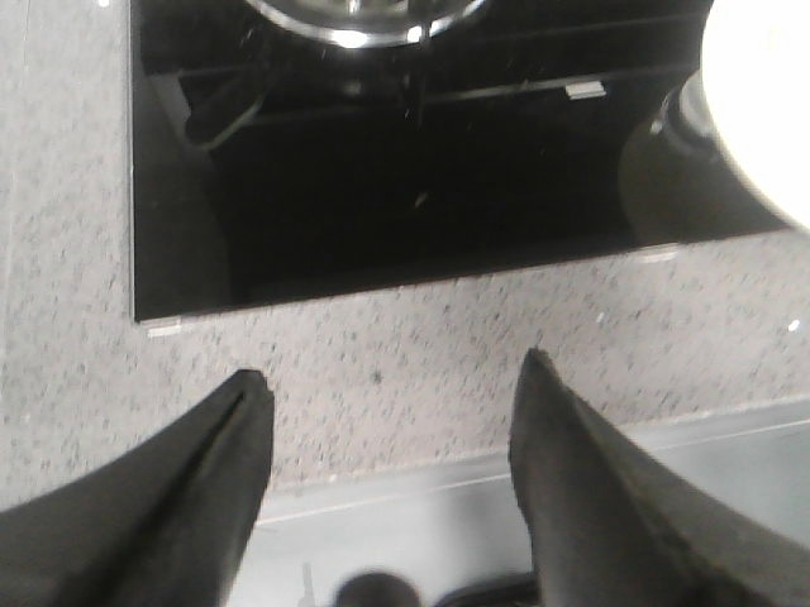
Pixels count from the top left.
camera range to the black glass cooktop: 32.6 centimeters
